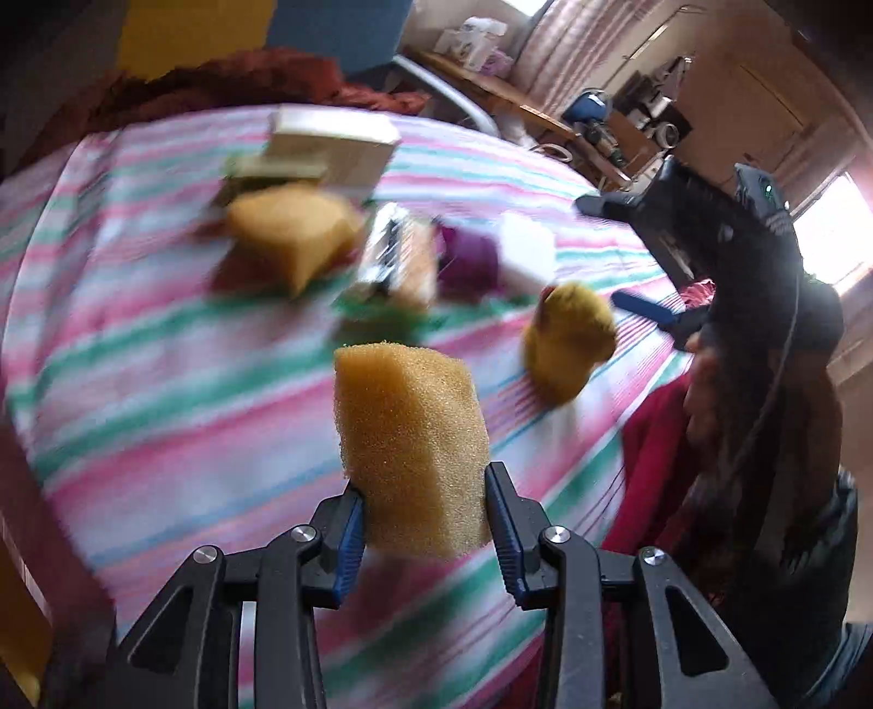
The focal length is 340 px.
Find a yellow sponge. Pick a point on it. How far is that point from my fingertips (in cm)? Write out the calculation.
Where the fingertips would meet: at (428, 468), depth ≈ 13.1 cm
Yellow sponge: at (410, 424), depth ≈ 9.9 cm
Ahead = object depth - fingertip depth = 9.9 - 13.1 = -3.2 cm
Right of the fingertips ≈ -0.5 cm
Down from the fingertips ≈ -2.2 cm
Straight-line distance = √(ahead² + right² + down²) = √((-3.2)² + (-0.5)² + (-2.2)²) = 3.9 cm
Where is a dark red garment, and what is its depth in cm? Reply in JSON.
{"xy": [662, 466], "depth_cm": 18.8}
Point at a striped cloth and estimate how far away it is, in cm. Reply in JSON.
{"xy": [168, 390], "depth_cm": 11.9}
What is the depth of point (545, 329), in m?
0.20
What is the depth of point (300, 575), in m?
0.06
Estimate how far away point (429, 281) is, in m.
0.20
